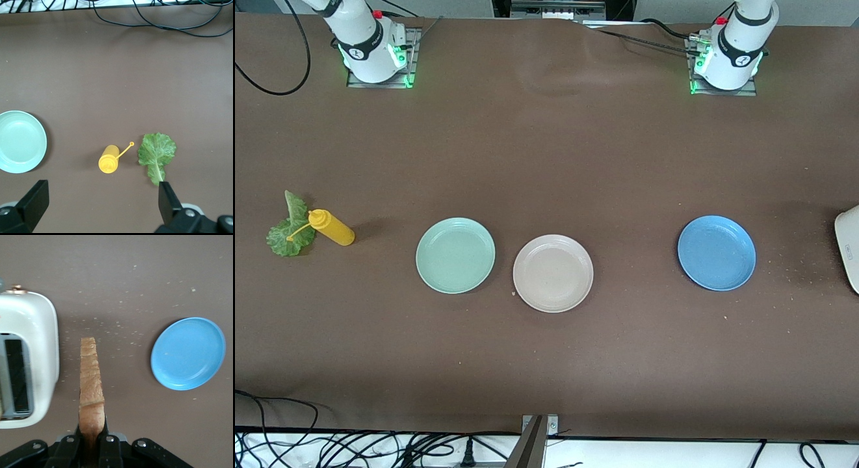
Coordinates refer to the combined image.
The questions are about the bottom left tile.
Query: Estimate the camera's range to the brown bread slice near (91, 380). No need to be exact. Answer in a sentence.
Result: Relative to the camera, the brown bread slice near (91, 380) sits at a depth of 150 mm.
Query: Estimate the camera's range to the white toaster near (40, 322). No need to be exact. Answer in a sentence.
Result: Relative to the camera, the white toaster near (40, 322) sits at a depth of 275 mm.
Query: Estimate the camera's range to pixel (62, 250). No need to be exact. Answer in a sentence.
Result: Relative to the camera, pixel (62, 250) sits at a depth of 380 mm.
Query: Estimate the camera's range to pixel (51, 386). No need to be exact. Answer in a sentence.
Result: Relative to the camera, pixel (51, 386) sits at a depth of 345 mm.
